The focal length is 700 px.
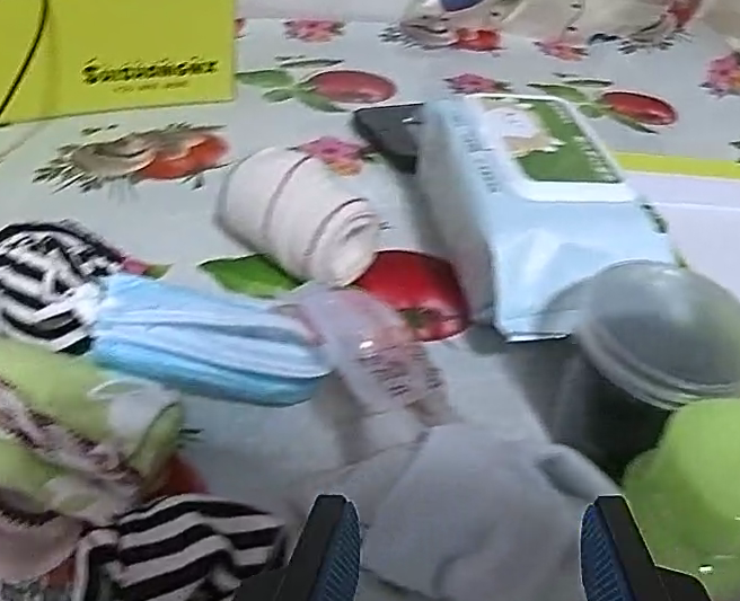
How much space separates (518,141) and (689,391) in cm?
15.1

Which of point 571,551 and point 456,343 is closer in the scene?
point 571,551

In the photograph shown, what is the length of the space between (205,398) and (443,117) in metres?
0.175

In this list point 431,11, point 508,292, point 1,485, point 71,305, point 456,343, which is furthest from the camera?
point 431,11

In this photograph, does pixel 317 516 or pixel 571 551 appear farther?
pixel 571 551

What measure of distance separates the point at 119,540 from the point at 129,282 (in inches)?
3.59

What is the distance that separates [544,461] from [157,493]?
12.9 centimetres

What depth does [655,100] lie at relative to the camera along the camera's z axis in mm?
568

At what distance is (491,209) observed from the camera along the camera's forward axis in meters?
0.277

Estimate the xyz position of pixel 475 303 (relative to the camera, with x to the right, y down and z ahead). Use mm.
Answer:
(44, 1, 291)

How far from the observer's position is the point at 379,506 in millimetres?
192

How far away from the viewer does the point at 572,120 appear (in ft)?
1.091

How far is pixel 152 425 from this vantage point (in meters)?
0.216

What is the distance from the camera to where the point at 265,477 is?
0.236 m

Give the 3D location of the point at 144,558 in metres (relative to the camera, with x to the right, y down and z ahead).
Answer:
(-0.064, 0.070, 0.177)

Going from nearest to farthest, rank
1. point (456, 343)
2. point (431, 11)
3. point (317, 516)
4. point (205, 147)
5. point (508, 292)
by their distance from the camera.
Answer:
1. point (317, 516)
2. point (508, 292)
3. point (456, 343)
4. point (205, 147)
5. point (431, 11)

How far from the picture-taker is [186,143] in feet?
1.382

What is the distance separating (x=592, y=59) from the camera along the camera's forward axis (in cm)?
64.2

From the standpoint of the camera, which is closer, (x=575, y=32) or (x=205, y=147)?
(x=205, y=147)

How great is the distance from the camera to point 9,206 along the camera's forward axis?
0.356 meters

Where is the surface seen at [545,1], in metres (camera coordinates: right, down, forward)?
(0.161, -0.291, 0.611)

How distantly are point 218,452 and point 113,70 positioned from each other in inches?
12.38

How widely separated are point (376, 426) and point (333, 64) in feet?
1.335
